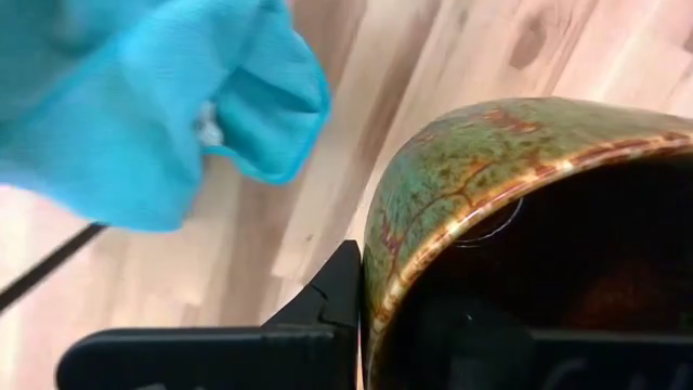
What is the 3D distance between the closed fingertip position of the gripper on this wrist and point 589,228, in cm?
8.4

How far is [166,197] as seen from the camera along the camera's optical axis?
0.217 m

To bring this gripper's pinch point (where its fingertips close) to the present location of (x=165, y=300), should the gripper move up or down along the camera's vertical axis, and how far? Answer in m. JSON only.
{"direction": "down", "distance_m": 0.065}

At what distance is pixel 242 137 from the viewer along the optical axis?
217mm

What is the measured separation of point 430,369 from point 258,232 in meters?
0.217

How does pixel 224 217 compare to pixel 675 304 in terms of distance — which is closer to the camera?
pixel 675 304

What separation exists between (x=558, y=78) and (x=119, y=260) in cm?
35.3

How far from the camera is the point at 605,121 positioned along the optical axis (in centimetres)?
7.0

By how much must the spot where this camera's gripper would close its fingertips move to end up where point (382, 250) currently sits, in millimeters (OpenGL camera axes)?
(-2, 7, 30)

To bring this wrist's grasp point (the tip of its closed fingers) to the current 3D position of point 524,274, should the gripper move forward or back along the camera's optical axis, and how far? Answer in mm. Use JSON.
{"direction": "forward", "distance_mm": 33}

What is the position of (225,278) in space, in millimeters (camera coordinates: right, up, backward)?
(-99, -65, -282)

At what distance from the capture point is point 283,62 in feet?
0.676

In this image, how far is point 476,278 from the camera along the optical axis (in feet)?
0.481

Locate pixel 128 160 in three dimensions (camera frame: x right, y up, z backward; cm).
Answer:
(-12.7, 2.1, -20.1)

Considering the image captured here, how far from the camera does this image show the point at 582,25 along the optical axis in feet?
0.767

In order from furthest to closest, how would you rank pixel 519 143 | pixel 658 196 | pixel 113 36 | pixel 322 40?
pixel 322 40
pixel 113 36
pixel 658 196
pixel 519 143

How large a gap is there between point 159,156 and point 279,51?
9.4 cm

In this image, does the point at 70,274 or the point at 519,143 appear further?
the point at 70,274

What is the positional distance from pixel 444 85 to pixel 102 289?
307mm

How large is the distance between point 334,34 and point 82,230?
0.234 metres

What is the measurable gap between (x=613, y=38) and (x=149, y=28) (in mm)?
294

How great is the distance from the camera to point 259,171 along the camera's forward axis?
0.226m

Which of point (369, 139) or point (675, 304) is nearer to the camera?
point (675, 304)

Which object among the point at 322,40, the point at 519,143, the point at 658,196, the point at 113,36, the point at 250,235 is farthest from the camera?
the point at 250,235

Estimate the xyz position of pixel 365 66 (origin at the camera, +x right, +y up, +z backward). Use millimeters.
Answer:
(11, 88, -234)

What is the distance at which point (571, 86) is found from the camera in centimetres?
24.7

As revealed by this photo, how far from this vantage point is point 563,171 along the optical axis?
0.060 meters
